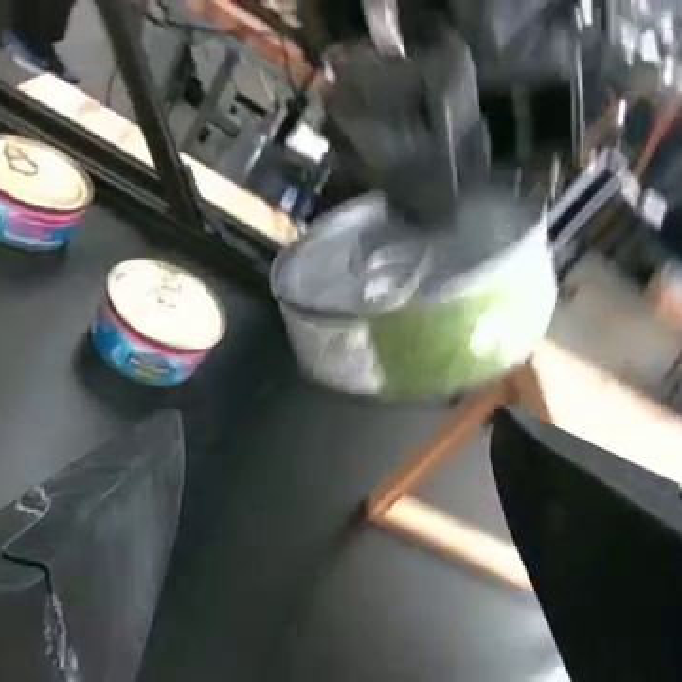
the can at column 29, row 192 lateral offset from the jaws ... 20 cm to the left
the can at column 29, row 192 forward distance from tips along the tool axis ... 34 cm
